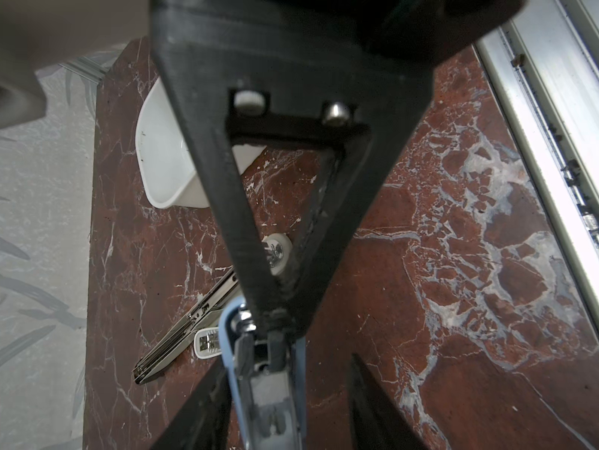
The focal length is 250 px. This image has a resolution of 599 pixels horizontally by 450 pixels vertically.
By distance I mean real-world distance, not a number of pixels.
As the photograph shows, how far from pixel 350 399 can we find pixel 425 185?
0.522 ft

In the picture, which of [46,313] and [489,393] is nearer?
[489,393]

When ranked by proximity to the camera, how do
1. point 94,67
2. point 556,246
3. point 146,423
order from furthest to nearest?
1. point 94,67
2. point 146,423
3. point 556,246

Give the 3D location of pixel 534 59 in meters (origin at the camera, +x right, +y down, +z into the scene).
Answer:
(0.156, -0.102, 0.173)

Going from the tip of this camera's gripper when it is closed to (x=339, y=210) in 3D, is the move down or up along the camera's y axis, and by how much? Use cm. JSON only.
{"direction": "up", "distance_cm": 5.4}

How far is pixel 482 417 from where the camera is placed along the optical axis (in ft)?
0.541

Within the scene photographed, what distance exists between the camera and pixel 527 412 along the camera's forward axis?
0.155 metres

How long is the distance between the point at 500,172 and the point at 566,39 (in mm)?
84

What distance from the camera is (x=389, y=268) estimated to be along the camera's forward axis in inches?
8.07

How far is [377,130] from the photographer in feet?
0.213

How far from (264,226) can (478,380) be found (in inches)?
8.31

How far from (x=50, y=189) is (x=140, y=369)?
0.473 metres

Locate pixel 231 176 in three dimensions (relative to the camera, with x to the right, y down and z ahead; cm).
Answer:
(-1.7, -1.1, 6.1)

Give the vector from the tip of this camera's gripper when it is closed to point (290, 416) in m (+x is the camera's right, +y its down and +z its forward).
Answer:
(0.001, 0.007, -0.013)

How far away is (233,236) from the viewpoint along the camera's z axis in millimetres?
67

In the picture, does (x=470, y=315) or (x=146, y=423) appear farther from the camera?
(x=146, y=423)

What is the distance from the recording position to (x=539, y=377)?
0.505ft

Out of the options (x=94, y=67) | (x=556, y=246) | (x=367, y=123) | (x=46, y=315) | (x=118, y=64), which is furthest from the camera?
(x=94, y=67)

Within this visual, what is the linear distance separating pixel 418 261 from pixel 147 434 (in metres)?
0.424

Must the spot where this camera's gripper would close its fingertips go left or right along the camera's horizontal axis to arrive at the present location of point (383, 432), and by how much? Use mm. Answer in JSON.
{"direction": "right", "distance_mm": 24}

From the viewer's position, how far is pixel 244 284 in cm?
7.2

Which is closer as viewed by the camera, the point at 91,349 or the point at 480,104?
the point at 480,104

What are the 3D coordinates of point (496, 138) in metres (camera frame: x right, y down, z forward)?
(0.135, -0.055, 0.178)

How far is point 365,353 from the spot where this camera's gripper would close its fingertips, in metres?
0.135

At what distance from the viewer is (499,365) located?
6.45 inches

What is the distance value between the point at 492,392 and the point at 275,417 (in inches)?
6.26

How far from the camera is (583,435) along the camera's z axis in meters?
0.143
